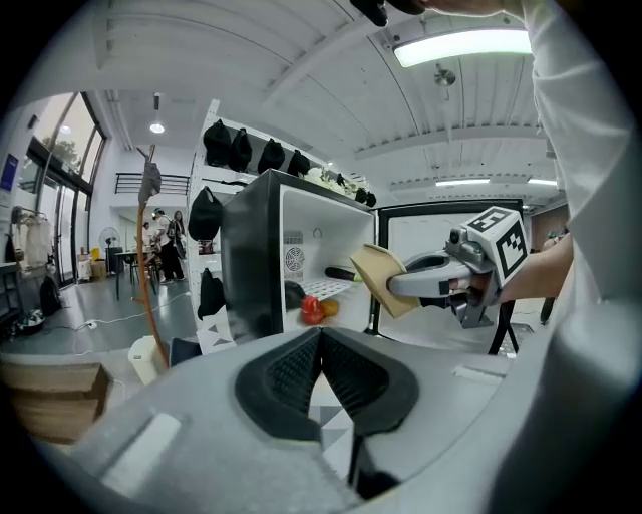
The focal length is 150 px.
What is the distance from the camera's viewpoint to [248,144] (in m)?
0.74

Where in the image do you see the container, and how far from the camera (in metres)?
(380,280), 0.199 metres

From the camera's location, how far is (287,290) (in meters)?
0.29

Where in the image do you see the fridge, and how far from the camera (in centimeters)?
(252, 261), 26.7 centimeters

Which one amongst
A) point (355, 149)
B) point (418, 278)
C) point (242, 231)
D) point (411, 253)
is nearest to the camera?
point (418, 278)

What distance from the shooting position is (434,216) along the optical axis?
361 millimetres

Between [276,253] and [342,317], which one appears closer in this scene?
[276,253]

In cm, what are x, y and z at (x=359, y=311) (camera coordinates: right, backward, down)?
(15.0, -55.8, 22.3)

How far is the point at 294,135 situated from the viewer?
1.84 meters

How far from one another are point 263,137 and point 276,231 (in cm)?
102.2

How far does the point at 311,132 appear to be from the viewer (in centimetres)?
196.6

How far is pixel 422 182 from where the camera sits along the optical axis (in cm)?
349.9

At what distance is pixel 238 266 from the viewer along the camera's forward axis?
328mm

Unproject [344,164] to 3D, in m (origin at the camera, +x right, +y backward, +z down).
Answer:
(0.485, -2.835, -1.862)

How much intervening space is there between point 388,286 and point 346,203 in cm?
25.8

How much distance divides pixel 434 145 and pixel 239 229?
125.12 inches

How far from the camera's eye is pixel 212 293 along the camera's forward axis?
2.121ft

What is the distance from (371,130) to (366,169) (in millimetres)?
1288

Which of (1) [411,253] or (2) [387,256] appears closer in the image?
(2) [387,256]
